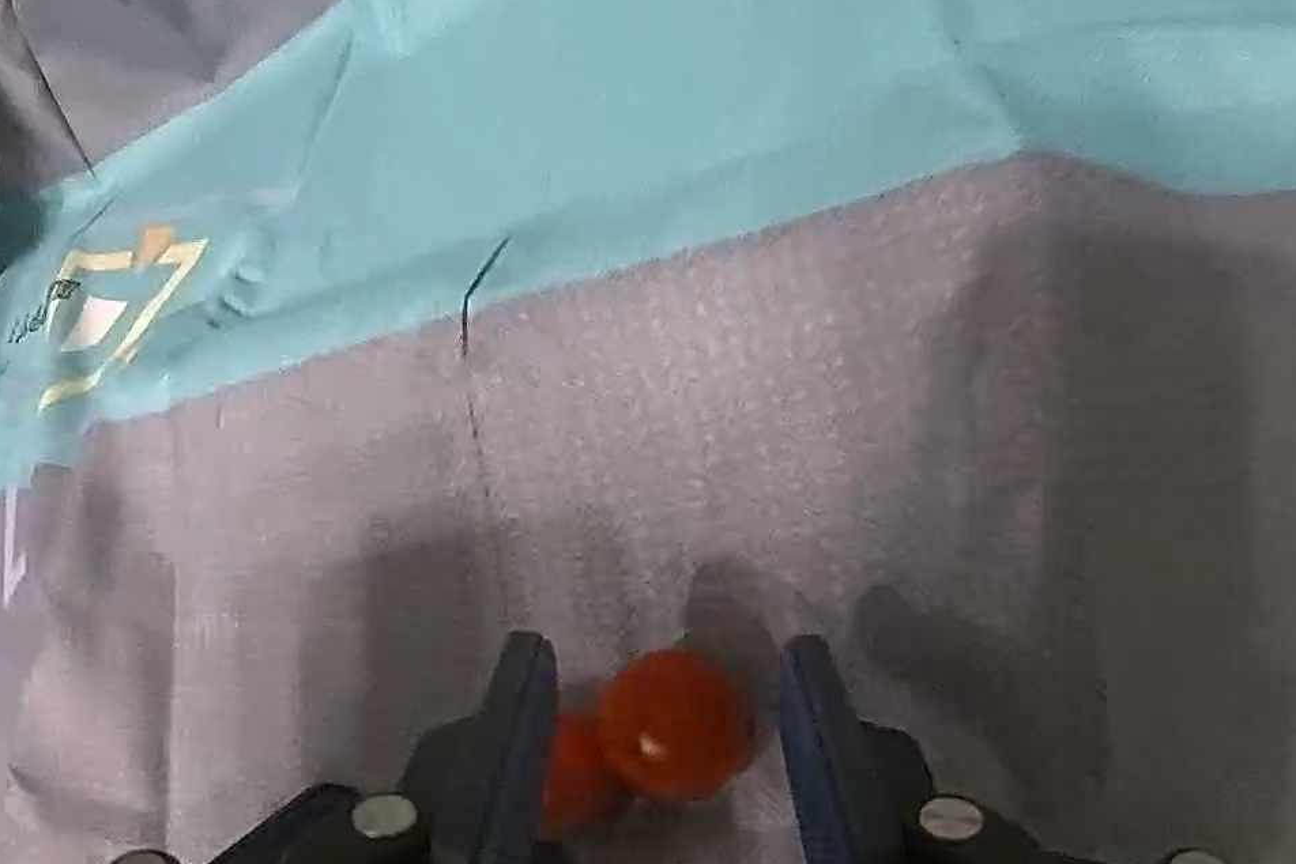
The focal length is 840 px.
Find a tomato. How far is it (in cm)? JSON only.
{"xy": [674, 717], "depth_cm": 14.1}
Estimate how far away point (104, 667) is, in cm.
21.1
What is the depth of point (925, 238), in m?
0.152
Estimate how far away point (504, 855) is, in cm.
7.9
